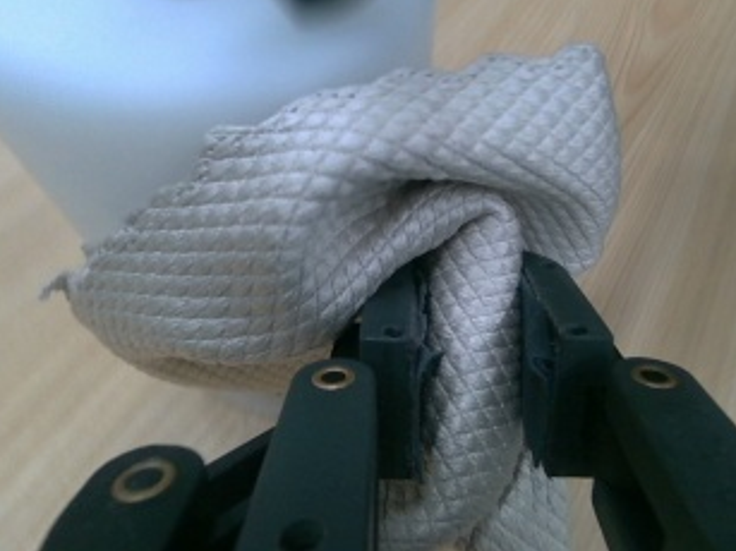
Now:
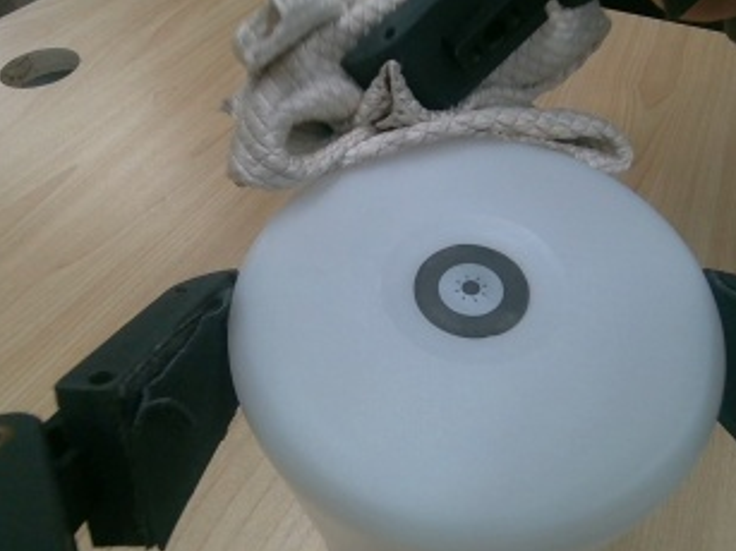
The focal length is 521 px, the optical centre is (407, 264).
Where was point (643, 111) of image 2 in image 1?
[652, 35]
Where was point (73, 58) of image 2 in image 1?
out of view
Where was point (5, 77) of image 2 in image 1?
out of view
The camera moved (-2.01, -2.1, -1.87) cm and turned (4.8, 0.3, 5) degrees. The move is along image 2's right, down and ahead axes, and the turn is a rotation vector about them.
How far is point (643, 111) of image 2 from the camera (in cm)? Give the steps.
In image 1: (652, 35)
Lens distortion: small
Corrected for the turn = (652, 35) rotated by (-4.8, -0.3, -5) degrees = (622, 66)
Disparity in y = 66 - 111 = -45 px
Pixels from centre = 66 - 264 = -198 px
Depth = (focal length · move down - pixels from centre · move ahead) / disparity = (521 · (-2.1) - (-198) · (-1.87)) / (-45) = (-1094.1 - 370.26) / (-45) = -1464.36 / (-45) = 32.5 cm
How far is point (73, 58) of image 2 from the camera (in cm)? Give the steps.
In image 1: out of view, so can't triangulate
Estimated depth ≈ 35.3 cm
